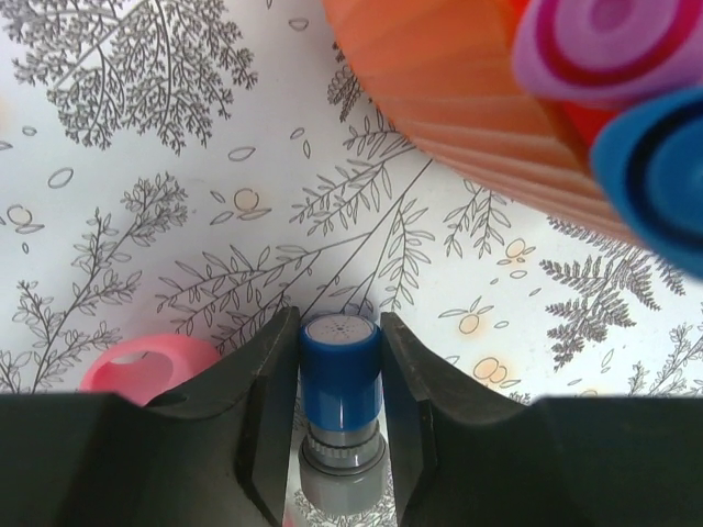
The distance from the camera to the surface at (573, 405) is 34mm.
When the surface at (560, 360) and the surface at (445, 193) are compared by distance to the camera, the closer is the surface at (445, 193).
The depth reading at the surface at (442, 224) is 152mm.
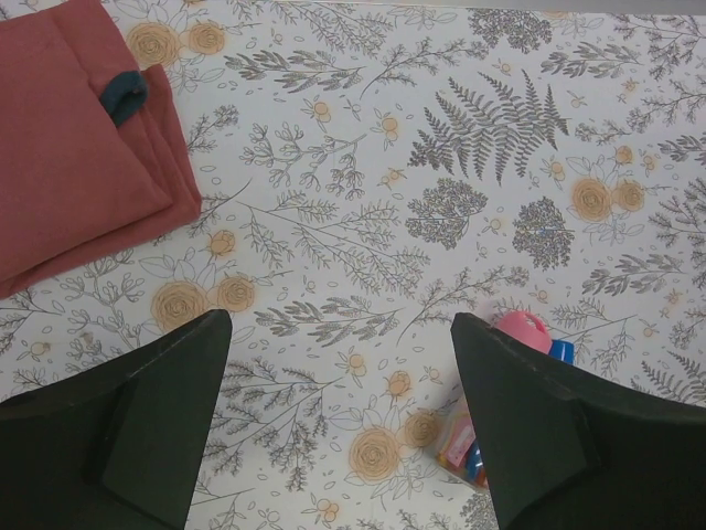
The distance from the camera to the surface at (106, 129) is 288mm.
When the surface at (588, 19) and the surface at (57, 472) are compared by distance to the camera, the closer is the surface at (57, 472).
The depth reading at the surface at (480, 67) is 378mm.
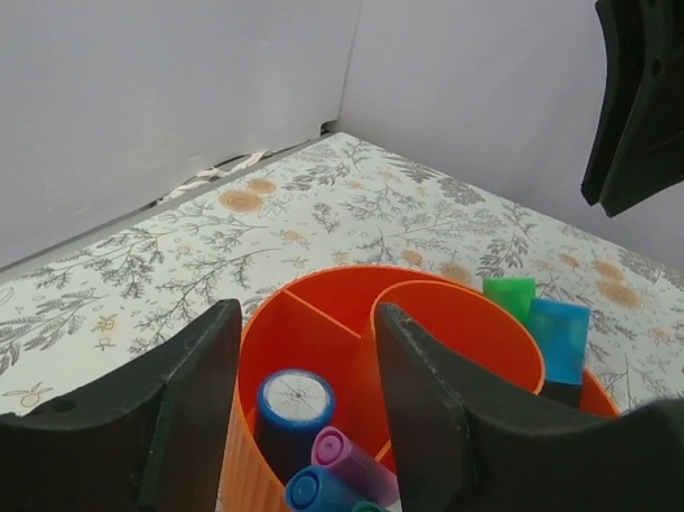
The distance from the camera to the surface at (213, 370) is 110mm.
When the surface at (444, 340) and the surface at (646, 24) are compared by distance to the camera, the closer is the surface at (444, 340).
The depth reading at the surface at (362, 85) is 684mm.
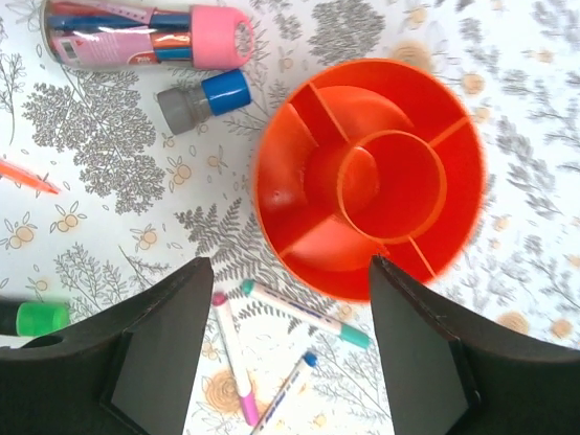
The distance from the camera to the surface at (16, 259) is 322mm.
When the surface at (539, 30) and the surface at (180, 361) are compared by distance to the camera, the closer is the surface at (180, 361).
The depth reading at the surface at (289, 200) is 292mm.
